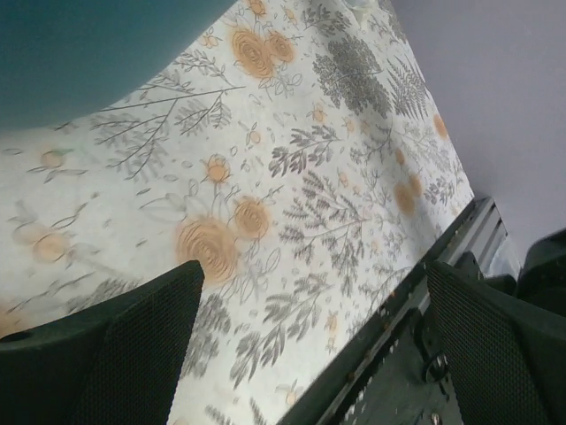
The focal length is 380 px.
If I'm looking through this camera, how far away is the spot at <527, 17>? Around 52.3 cm
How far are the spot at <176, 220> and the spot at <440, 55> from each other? Around 56.8 cm
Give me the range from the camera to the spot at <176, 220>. Around 21.9 cm
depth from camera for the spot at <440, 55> Around 60.6 cm
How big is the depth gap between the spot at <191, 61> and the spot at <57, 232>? Around 8.4 cm
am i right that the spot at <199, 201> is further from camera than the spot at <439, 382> No
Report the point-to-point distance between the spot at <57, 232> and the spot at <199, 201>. Around 7.6 cm
